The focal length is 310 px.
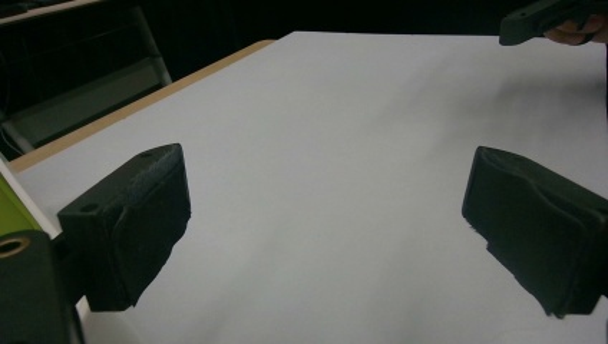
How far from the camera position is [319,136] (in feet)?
1.053

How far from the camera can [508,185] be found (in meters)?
0.078

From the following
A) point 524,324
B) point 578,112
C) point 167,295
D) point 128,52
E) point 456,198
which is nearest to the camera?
point 524,324

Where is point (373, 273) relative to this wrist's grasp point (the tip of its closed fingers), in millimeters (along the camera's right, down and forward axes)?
(33, 59, 78)

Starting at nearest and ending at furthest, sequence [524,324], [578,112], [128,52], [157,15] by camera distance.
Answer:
1. [524,324]
2. [578,112]
3. [128,52]
4. [157,15]

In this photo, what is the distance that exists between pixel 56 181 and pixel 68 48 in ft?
5.366

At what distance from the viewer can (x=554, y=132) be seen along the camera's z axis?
274 millimetres

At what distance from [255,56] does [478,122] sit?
40.1 centimetres

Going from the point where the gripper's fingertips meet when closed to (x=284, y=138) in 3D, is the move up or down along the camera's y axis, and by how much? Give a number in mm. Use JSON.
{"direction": "up", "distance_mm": 38}

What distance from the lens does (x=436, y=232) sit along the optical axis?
206mm

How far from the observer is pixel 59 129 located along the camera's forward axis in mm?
1511

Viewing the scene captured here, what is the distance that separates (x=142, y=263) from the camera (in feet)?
0.239

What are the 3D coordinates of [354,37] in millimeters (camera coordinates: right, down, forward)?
(94, -247, 569)

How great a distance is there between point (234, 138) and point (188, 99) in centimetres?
15.6

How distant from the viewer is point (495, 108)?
0.320m

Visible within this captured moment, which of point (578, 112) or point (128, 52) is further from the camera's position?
point (128, 52)

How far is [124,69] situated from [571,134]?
1950 millimetres

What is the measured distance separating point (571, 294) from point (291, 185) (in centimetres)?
21.2

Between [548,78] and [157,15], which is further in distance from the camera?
[157,15]

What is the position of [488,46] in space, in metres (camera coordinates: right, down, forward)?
(0.271, -0.185, 0.454)

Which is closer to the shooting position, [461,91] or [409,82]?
[461,91]

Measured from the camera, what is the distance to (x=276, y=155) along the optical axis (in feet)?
0.999

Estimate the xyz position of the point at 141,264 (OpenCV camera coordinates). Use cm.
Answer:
(-3.8, 2.2, 7.2)

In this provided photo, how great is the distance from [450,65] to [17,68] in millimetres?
1836

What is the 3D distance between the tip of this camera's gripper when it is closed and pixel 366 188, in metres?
0.145

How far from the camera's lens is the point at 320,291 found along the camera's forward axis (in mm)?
184

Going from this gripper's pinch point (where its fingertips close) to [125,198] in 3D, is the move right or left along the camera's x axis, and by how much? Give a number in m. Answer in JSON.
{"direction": "left", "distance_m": 0.049}
